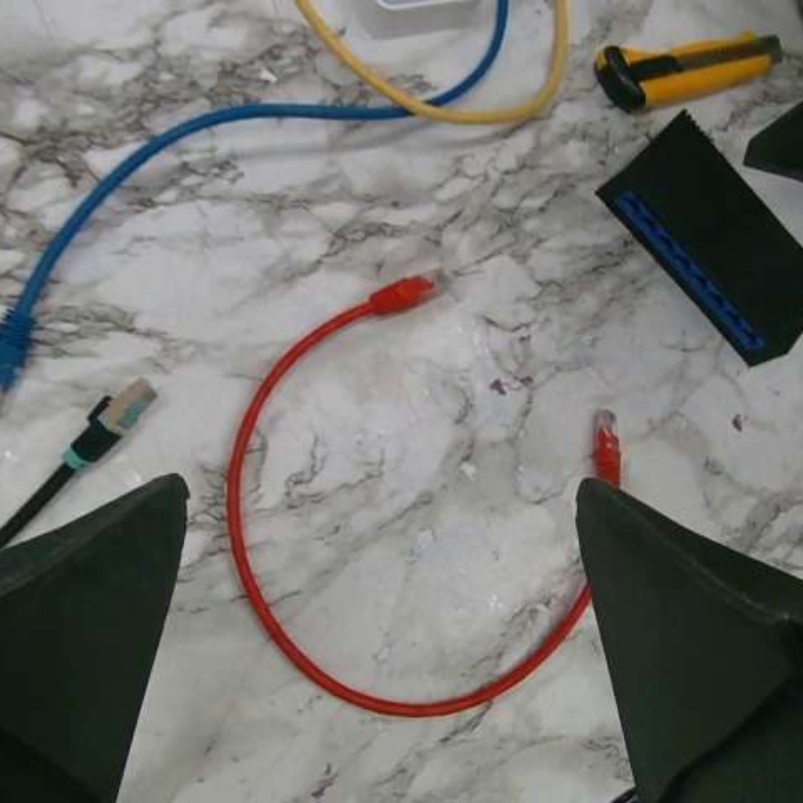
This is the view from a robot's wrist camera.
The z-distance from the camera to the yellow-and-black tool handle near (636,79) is 381 mm.
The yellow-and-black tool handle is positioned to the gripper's right.
